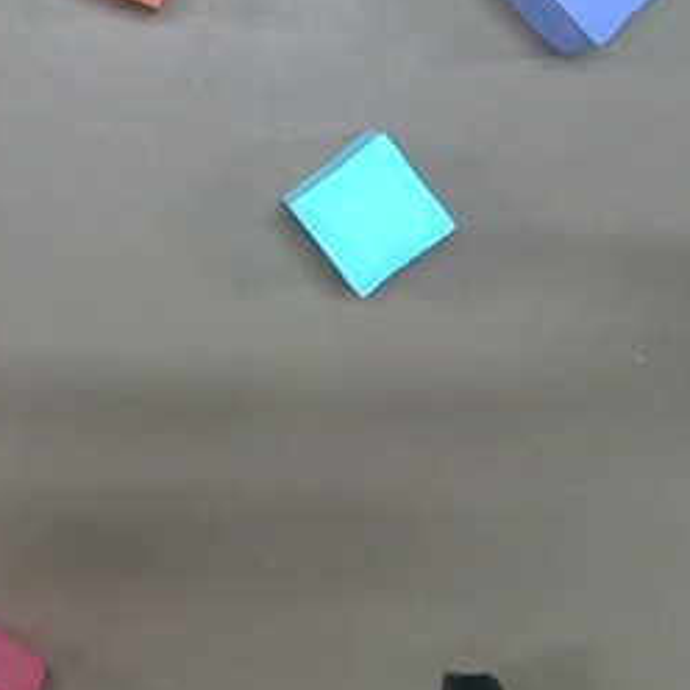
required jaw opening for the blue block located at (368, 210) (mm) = 59
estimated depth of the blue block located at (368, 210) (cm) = 53.7
